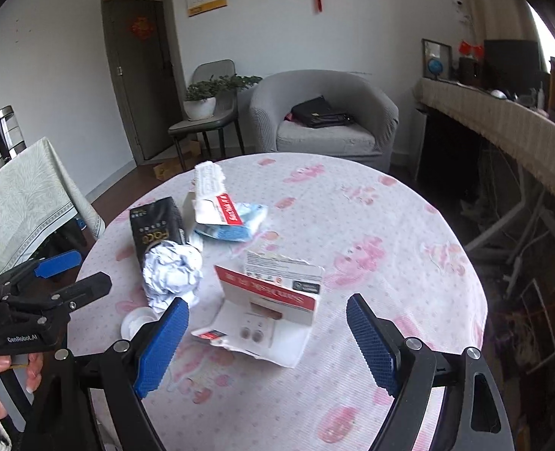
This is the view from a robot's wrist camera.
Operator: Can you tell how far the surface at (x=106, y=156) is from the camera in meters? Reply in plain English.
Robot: The range from the camera to the surface at (x=106, y=156) is 1.8 m.
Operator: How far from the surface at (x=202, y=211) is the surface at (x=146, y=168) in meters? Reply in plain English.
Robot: Between the surface at (x=146, y=168) and the surface at (x=202, y=211), the distance is 2.2 m.
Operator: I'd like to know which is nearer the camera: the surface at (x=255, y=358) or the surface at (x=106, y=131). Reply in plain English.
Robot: Comparing the surface at (x=255, y=358) and the surface at (x=106, y=131), the smaller distance from the camera belongs to the surface at (x=255, y=358).
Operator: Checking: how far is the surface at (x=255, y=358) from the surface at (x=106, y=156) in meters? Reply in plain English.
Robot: The direct distance between the surface at (x=255, y=358) and the surface at (x=106, y=156) works out to 2.4 m.
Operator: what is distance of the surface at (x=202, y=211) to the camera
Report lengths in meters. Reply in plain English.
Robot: The distance between the lens and the surface at (x=202, y=211) is 0.2 m.
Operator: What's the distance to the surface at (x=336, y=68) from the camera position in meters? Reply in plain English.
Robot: The surface at (x=336, y=68) sits 1.3 m from the camera.
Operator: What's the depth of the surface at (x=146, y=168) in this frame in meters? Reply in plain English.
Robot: The picture puts the surface at (x=146, y=168) at a depth of 2.0 m.
